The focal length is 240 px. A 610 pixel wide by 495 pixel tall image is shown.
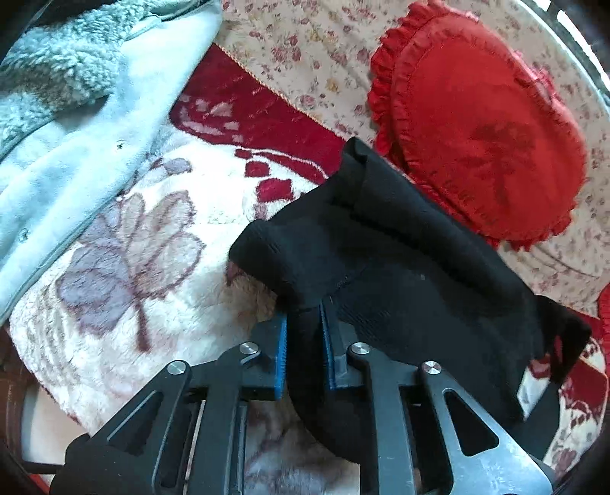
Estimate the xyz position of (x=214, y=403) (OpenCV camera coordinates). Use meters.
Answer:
(-0.025, 0.044, 0.053)

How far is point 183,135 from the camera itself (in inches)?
7.75

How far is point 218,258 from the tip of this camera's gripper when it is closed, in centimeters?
6.1

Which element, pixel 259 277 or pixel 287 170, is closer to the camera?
pixel 259 277

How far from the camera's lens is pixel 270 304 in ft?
0.442

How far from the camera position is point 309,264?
0.131 metres

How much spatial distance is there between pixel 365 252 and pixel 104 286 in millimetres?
175

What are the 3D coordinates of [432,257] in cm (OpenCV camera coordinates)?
(9.4, 0.7, 15.1)

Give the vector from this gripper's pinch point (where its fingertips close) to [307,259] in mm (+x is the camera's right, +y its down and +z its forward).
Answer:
(3, -28, 1)

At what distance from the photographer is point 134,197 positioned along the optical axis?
0.152m

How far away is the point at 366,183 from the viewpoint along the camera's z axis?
0.443 ft

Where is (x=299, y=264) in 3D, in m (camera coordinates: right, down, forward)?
(-0.002, 0.009, 0.124)

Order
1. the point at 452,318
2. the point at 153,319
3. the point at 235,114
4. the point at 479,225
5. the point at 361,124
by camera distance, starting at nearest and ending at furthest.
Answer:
the point at 153,319, the point at 452,318, the point at 235,114, the point at 479,225, the point at 361,124

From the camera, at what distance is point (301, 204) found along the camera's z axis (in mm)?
164

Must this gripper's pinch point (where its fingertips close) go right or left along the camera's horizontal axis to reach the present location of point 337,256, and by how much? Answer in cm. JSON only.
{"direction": "right", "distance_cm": 2.1}

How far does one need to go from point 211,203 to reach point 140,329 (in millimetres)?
99

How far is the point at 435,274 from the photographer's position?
14.7cm

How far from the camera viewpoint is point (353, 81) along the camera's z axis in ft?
1.026

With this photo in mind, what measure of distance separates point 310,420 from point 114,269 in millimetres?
150

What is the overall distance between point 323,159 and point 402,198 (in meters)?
0.112

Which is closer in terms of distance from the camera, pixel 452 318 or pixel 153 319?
pixel 153 319

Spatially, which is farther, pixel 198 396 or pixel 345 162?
pixel 345 162

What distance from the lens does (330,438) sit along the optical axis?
88mm

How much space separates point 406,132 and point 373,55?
141 millimetres

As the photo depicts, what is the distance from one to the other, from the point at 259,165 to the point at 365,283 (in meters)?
0.136

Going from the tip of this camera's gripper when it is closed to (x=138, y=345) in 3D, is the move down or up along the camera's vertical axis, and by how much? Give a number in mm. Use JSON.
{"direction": "down", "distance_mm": 20}

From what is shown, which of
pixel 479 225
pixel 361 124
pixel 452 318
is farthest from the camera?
pixel 361 124
